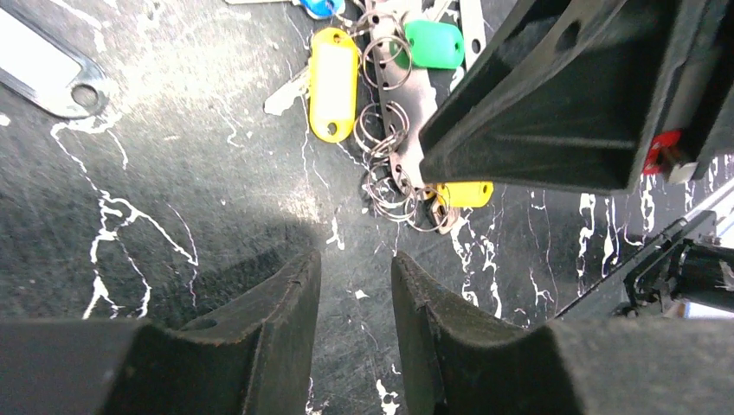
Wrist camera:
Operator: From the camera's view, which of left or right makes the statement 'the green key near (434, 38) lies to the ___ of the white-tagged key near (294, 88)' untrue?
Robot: left
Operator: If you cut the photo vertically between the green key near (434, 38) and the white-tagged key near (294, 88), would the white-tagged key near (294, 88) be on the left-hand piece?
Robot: yes
